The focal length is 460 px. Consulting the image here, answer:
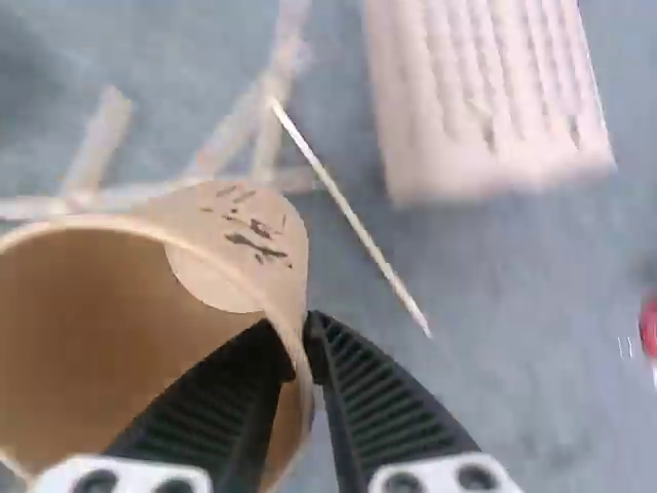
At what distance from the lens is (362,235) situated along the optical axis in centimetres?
32.0

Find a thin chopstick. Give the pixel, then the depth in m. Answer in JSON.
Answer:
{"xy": [349, 220], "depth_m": 0.319}

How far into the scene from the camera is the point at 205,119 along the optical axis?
29.8cm

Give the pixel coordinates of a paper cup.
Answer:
(124,309)

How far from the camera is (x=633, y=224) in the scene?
394 mm

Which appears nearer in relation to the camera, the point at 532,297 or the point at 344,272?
the point at 344,272

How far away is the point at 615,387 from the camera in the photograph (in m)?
0.37

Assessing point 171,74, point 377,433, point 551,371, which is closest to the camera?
point 377,433

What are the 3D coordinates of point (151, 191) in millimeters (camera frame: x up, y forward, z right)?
(34, 283, -115)

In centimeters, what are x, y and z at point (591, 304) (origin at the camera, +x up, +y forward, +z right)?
(-4.6, 37.4, 20.3)

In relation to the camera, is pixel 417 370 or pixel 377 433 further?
pixel 417 370

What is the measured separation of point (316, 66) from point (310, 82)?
13 mm

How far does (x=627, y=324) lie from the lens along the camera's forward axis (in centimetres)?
38.3

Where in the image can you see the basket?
(482, 92)

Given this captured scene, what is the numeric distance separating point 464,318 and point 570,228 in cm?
12.1

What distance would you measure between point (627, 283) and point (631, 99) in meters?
0.16

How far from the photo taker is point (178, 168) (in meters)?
0.29

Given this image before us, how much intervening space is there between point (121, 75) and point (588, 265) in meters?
0.37

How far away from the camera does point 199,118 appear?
29.7cm

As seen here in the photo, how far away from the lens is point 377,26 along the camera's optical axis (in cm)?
32.5
